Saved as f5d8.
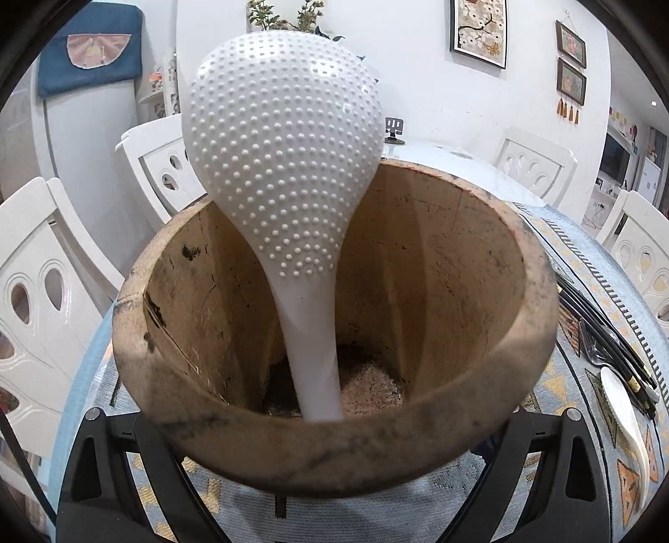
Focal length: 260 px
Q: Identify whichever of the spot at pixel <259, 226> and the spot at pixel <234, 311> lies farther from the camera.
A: spot at pixel <234, 311>
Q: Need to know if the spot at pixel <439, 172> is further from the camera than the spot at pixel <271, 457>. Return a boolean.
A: True
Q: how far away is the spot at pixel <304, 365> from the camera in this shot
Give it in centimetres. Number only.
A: 8.7
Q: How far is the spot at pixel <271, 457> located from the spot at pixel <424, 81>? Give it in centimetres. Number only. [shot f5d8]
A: 108.8
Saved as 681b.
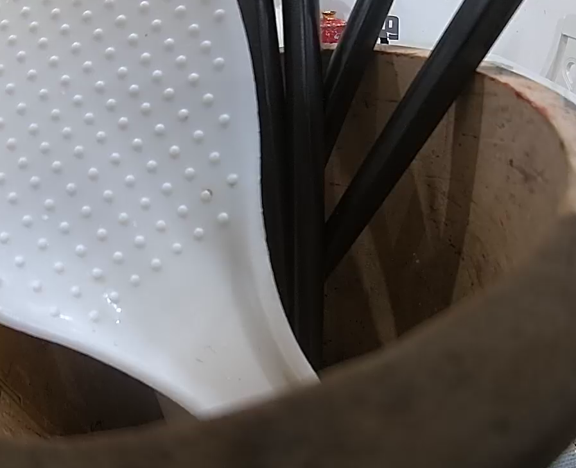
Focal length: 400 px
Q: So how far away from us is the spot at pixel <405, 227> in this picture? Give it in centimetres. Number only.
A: 9.0
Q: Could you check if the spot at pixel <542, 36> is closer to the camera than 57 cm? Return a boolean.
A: False
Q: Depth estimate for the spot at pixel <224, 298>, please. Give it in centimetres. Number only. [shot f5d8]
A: 9.2
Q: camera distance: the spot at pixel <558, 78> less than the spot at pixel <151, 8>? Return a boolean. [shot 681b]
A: False
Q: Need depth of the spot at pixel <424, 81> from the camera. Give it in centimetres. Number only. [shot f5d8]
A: 70.8
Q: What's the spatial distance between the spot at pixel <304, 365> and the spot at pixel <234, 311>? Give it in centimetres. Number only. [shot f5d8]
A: 3.7
